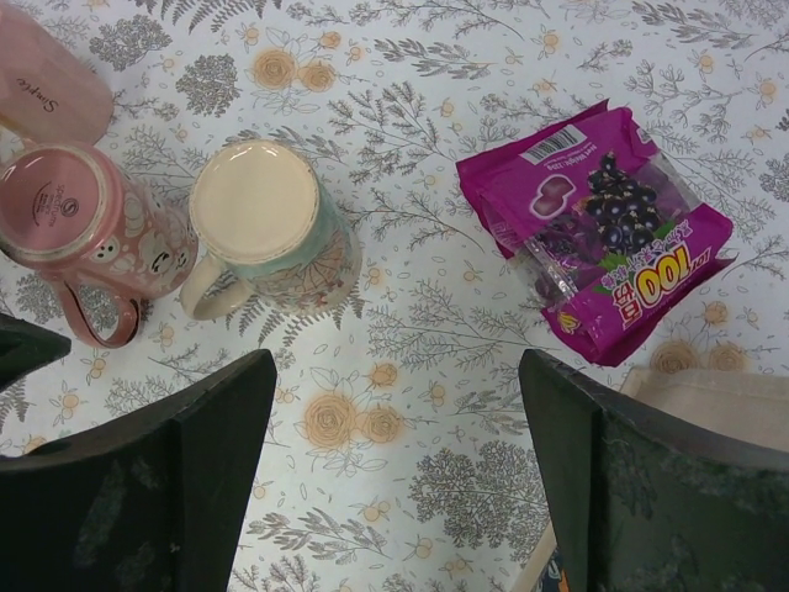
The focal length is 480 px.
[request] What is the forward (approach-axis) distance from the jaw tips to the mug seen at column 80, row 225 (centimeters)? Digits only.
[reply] 14.5
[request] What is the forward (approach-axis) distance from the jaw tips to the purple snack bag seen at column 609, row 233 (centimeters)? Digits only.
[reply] 16.3
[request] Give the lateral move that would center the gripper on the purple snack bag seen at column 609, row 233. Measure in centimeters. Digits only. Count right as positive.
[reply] 14.5
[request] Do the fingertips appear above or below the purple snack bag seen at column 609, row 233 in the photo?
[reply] below
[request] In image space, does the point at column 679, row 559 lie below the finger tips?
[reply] yes
